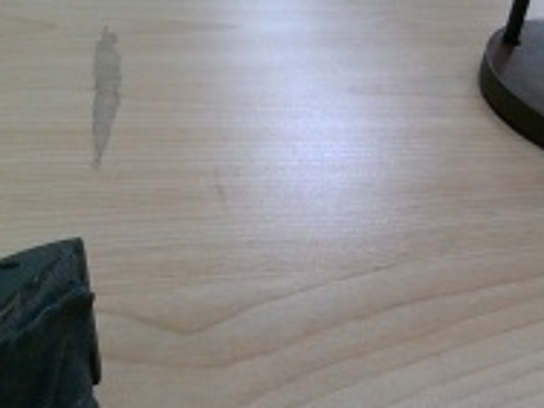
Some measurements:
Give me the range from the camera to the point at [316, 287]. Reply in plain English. Depth: 0.166 m.
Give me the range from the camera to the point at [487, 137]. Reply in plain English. Depth: 0.228 m.
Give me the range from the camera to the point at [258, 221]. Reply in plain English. Depth: 0.185 m.
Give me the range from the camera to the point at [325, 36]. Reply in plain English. Depth: 0.282 m.
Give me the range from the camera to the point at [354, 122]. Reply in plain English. Depth: 0.229 m.
